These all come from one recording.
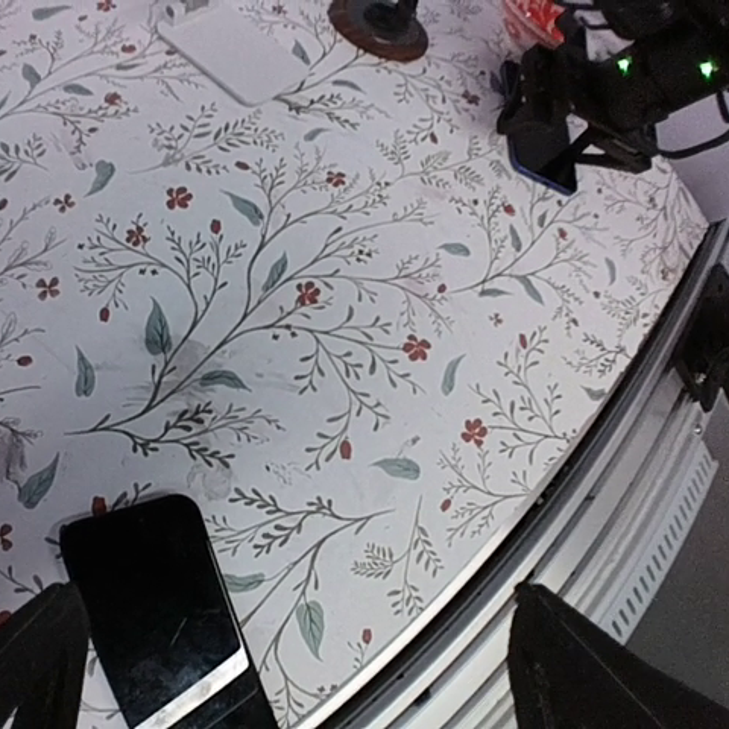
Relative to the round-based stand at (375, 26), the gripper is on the left.
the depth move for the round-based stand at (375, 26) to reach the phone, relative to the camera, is closer
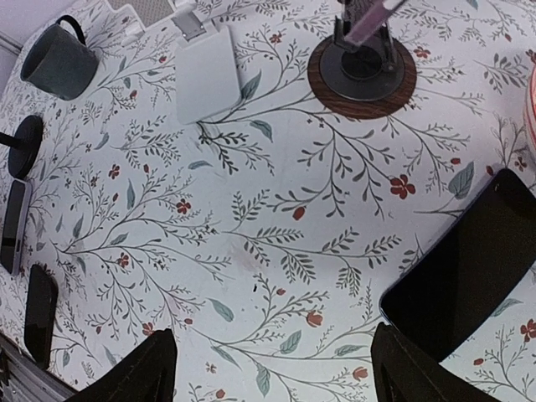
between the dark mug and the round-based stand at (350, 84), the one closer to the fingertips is the round-based stand.
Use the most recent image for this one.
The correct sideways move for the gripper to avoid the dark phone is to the right.
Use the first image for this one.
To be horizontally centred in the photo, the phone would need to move right.
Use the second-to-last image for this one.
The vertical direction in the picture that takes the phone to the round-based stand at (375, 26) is up.
